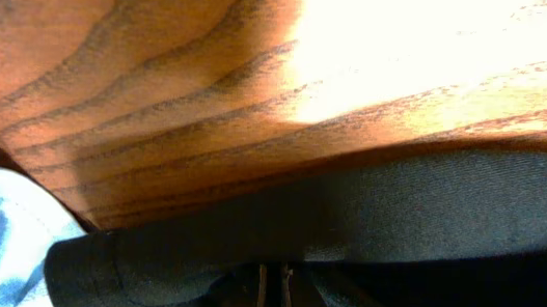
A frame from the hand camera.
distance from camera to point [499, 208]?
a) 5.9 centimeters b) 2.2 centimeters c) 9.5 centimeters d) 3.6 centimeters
c
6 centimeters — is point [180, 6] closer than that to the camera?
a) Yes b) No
b
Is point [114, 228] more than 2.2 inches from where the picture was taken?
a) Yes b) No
a
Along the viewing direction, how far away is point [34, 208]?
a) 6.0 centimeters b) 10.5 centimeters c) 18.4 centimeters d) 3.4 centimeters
b
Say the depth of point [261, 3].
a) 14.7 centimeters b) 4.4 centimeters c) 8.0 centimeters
c
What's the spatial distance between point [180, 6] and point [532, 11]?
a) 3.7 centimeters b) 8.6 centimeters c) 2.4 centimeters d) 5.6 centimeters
b
